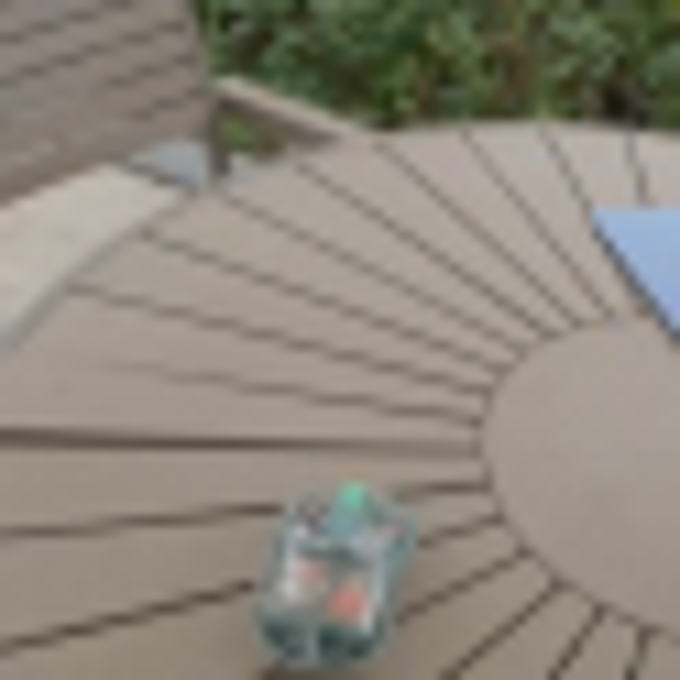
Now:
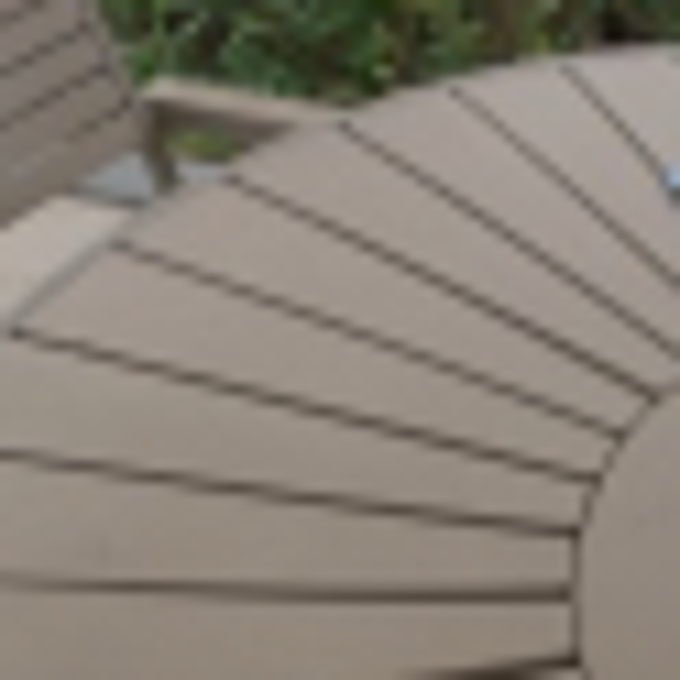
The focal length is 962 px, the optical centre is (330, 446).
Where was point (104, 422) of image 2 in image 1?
[207, 297]
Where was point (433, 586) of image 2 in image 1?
[401, 407]
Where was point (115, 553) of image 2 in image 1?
[212, 366]
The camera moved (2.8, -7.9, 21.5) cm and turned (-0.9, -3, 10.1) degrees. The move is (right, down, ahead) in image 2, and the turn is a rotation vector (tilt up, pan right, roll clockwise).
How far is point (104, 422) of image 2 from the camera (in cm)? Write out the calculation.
Match in image 1: (207, 297)
Lens distortion: small
Without the rotation = (207, 297) rotated by (0.9, 3, -10.1) degrees = (232, 302)
Shift in x = 232 - 104 = 128 px
Pixels from centre = 232 - 330 = -98 px
Depth = (focal length × move right - pixels from centre × move ahead) / shift = (962 × 2.8 - (-98) × 21.5) / 128 = (2693.6 - (-2107)) / 128 = 4800.6 / 128 = 37.5 cm
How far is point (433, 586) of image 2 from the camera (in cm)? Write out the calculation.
Match in image 1: (401, 407)
Lens distortion: small
Without the rotation = (401, 407) rotated by (0.9, 3, -10.1) degrees = (442, 375)
Shift in y = 375 - 586 = -211 px
Pixels from centre = 375 - 446 = -71 px
Depth = (focal length × move down - pixels from centre × move ahead) / shift = (962 × (-7.9) - (-71) × 21.5) / (-211) = (-7599.8 - (-1526.5)) / (-211) = -6073.3 / (-211) = 28.8 cm
